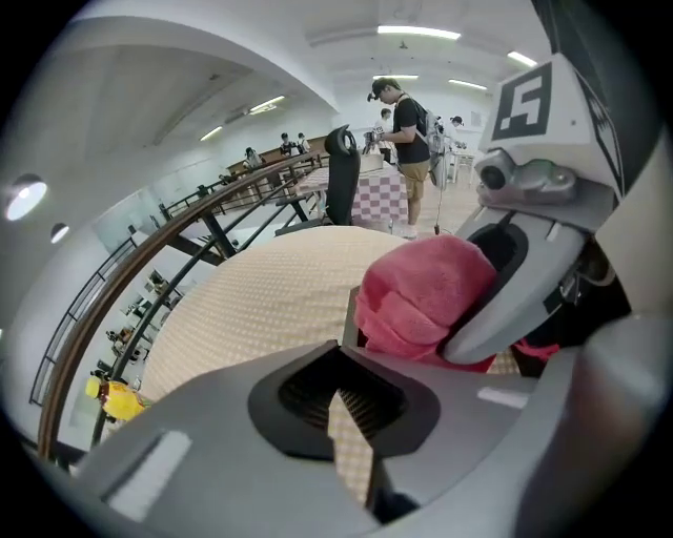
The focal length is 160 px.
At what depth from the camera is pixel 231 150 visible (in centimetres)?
509.5

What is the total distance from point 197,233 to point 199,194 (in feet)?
5.31

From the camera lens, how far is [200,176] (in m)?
4.83

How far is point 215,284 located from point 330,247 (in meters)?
0.48

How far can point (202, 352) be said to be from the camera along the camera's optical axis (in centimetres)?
33.1

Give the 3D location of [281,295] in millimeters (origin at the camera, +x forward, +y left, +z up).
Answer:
(449, 166, -86)

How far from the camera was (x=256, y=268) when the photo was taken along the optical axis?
0.56m

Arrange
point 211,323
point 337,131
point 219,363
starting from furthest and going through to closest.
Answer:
1. point 337,131
2. point 211,323
3. point 219,363

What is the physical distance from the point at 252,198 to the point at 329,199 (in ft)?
12.97

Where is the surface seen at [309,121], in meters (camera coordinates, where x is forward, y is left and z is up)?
(4.974, 1.122, 5.811)

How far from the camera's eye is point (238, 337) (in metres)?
0.36

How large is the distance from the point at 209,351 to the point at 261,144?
765.1cm

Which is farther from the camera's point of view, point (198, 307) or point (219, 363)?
point (198, 307)

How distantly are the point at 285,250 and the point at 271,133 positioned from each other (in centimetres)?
726.2

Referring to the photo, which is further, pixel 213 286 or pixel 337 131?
pixel 337 131

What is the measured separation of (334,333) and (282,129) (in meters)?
7.61

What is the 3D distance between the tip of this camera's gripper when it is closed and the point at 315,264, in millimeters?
425

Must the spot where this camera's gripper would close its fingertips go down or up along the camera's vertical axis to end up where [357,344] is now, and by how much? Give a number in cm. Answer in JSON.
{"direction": "down", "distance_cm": 5.6}

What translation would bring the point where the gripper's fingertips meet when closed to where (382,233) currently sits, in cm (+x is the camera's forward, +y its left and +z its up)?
(47.9, -16.2, 18.0)

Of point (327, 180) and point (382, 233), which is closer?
point (382, 233)

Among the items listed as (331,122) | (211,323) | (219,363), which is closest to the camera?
(219,363)

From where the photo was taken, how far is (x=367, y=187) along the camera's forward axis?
1502 mm

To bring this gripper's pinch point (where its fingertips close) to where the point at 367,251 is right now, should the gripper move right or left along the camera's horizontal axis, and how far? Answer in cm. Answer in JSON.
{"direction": "right", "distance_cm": 9.2}

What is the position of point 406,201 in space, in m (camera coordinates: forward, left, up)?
(1.568, -0.739, 0.709)

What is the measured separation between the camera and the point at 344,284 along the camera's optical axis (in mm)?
444

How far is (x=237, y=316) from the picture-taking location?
0.41 metres

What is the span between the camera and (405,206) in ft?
5.28
